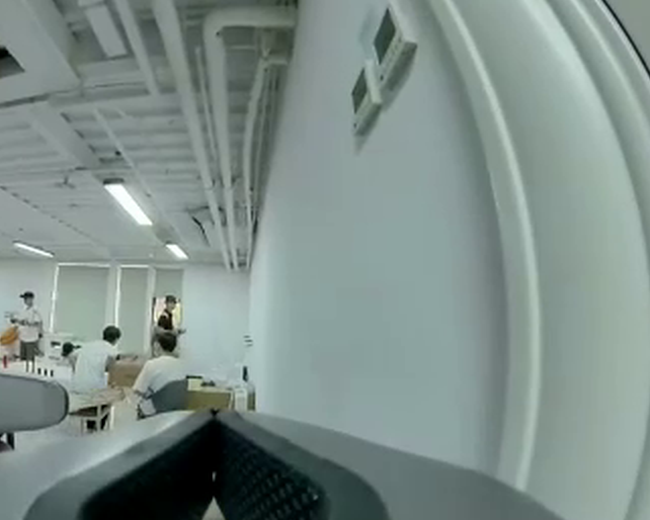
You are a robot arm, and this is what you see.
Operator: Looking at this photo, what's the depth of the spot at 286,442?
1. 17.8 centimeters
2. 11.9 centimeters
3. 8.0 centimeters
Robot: 3. 8.0 centimeters
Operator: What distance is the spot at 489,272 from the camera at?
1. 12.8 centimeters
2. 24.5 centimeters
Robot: 2. 24.5 centimeters
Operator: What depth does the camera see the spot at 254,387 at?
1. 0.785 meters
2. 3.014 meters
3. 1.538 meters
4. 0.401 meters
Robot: 2. 3.014 meters
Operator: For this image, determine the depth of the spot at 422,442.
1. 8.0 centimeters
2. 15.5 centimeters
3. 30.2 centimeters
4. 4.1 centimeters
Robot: 3. 30.2 centimeters
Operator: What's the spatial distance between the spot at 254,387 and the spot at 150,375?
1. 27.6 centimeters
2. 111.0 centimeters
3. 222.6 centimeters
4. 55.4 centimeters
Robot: 2. 111.0 centimeters
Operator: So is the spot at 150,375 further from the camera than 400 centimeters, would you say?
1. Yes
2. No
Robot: 2. No
